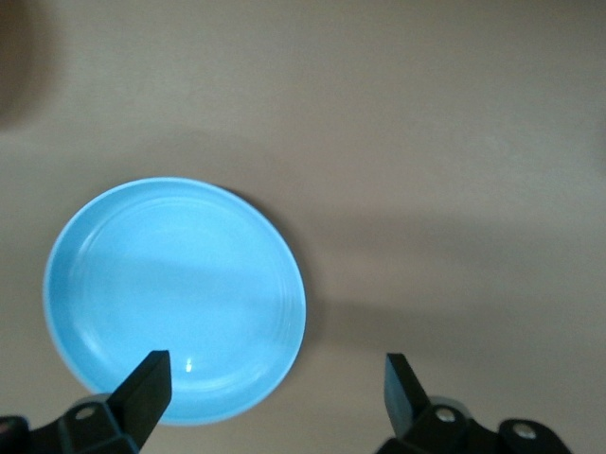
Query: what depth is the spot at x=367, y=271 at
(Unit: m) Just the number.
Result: 0.290
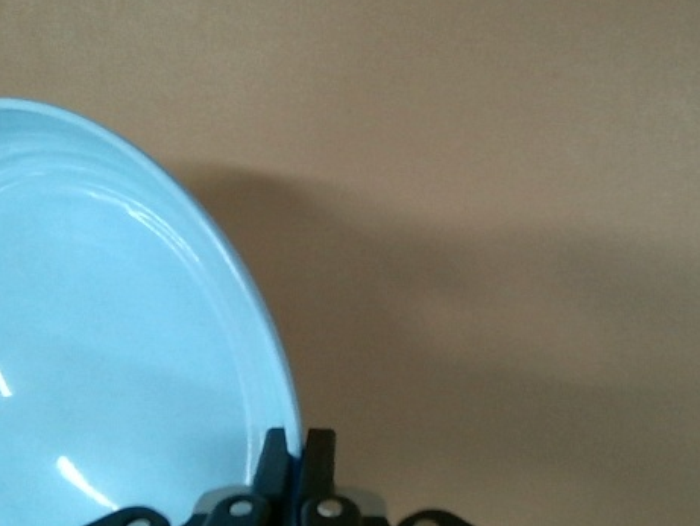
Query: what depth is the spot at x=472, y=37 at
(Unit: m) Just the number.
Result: 0.267
